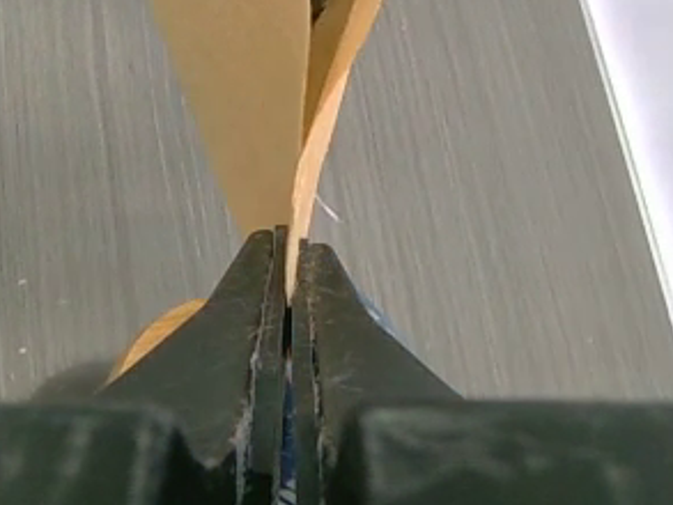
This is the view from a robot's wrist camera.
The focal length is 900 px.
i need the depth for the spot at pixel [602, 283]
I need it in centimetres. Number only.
71.7

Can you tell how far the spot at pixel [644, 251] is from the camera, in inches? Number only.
30.0

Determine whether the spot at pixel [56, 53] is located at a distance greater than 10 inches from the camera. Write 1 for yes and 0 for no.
1

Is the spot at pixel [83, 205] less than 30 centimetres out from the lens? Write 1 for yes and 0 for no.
0

